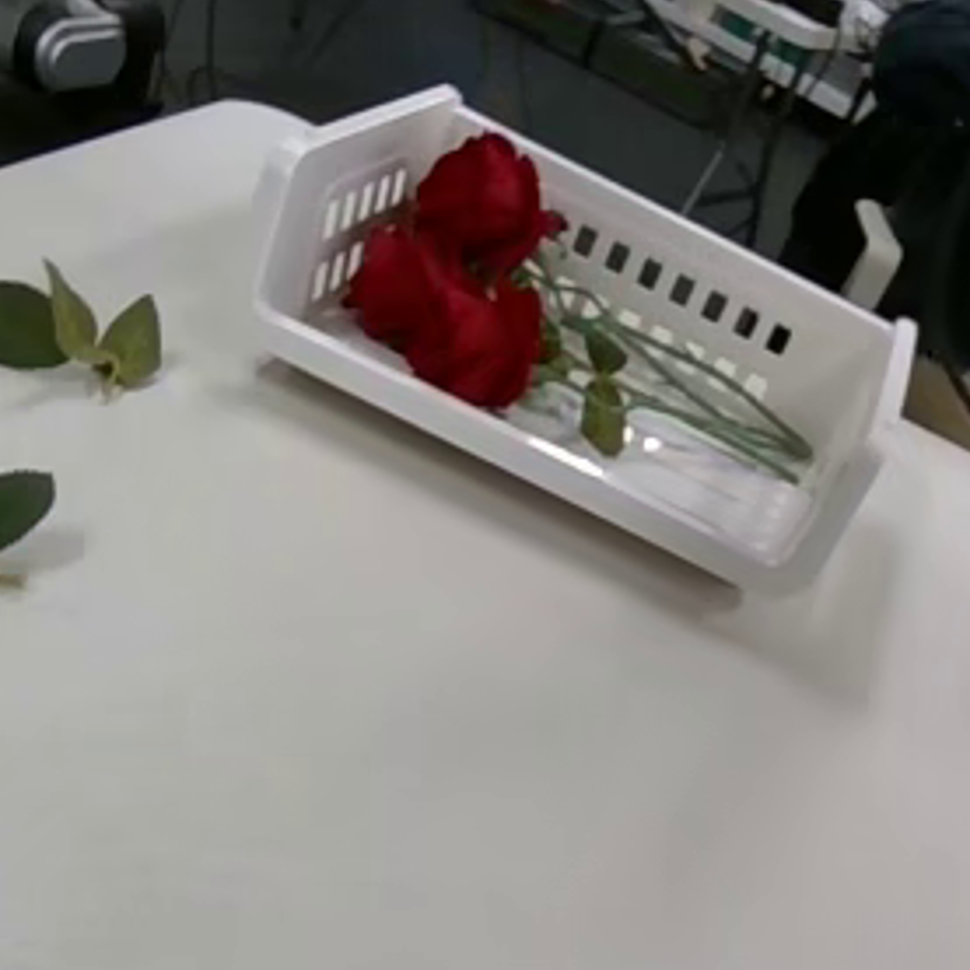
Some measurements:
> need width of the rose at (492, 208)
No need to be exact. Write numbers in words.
Eight centimetres
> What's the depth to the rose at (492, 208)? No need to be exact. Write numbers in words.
Eighty-four centimetres
